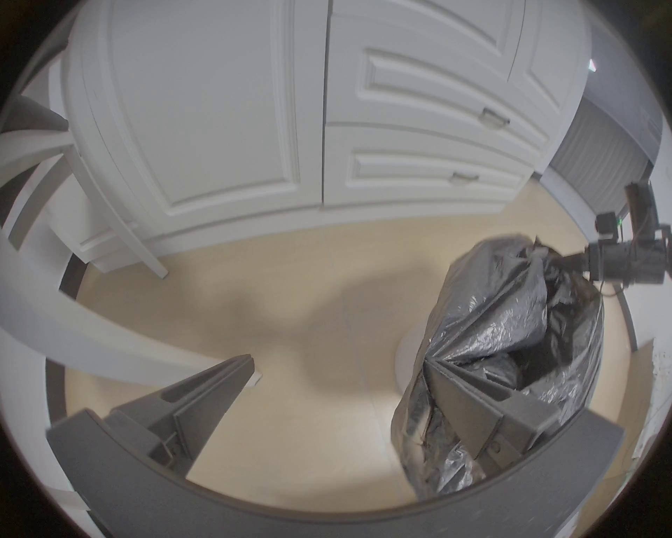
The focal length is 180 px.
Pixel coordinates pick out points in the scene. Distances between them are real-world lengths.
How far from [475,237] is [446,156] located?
312 millimetres

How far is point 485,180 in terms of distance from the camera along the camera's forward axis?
0.431 metres

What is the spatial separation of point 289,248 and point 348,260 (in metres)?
0.148

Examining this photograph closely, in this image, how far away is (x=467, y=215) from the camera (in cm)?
57.6

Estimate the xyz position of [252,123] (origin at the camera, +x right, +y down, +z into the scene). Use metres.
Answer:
(-0.133, -0.234, 0.227)

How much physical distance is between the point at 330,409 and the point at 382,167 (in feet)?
1.581

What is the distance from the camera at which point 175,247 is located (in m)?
0.392

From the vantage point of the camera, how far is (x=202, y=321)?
1.069 feet

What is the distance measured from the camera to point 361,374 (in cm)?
29.7

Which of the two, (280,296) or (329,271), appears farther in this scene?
(329,271)

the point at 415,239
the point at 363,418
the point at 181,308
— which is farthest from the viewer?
the point at 415,239

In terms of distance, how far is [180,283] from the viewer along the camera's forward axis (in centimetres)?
36.7

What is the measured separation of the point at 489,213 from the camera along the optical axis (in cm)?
60.5

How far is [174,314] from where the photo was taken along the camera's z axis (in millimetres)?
325

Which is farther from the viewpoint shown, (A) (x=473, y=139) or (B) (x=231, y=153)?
(A) (x=473, y=139)

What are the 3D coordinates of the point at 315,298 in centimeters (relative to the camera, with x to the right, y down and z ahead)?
(-4.1, 6.1, 37.3)

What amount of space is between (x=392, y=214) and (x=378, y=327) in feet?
1.067

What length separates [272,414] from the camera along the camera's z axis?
0.248 meters

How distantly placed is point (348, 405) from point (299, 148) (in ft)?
1.504

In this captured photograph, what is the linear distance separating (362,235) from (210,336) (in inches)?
16.97

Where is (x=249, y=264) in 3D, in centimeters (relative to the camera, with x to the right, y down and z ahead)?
(-20.5, -1.3, 41.0)

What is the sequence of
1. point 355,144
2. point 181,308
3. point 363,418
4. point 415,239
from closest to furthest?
point 363,418
point 355,144
point 181,308
point 415,239
